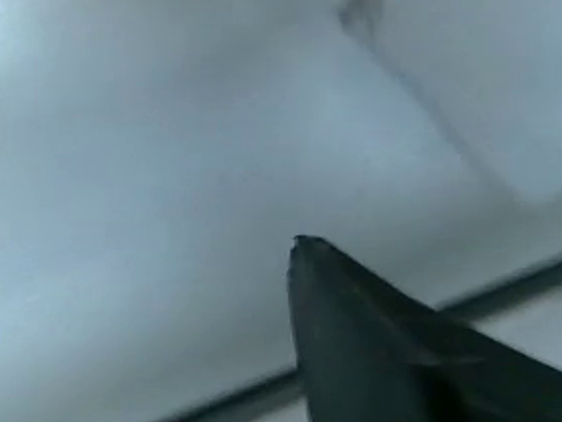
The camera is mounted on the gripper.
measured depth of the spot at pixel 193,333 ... 0.32 m.
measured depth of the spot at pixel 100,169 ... 0.30 m.
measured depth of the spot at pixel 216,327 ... 0.32 m.
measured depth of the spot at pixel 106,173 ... 0.30 m.
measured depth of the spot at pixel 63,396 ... 0.31 m.
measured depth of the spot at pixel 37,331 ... 0.30 m.
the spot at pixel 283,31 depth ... 0.30 m.
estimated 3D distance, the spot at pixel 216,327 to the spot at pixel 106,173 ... 0.08 m.
